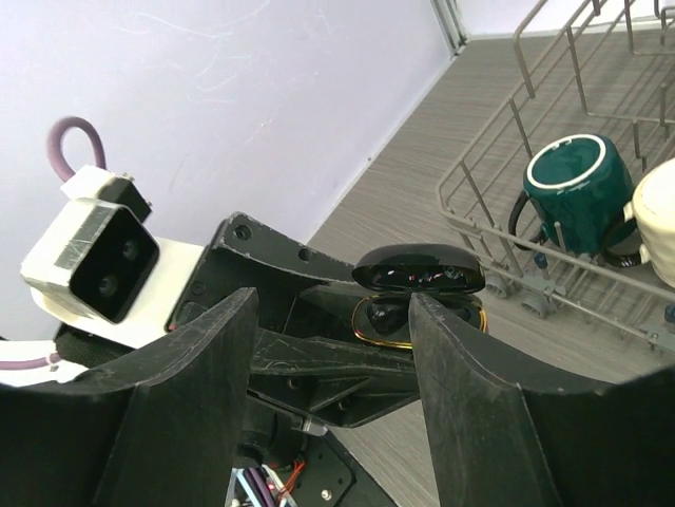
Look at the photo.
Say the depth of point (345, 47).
0.718m
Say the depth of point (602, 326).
0.400m
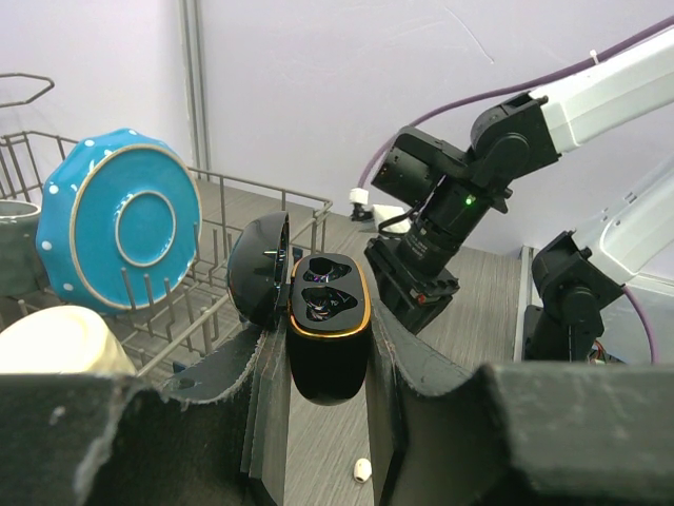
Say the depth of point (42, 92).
0.606m
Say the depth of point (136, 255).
0.420m
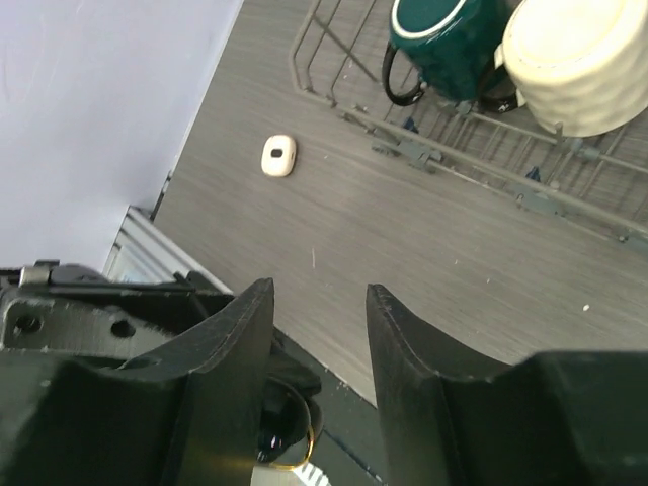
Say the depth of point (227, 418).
0.078m
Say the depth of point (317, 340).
0.461m
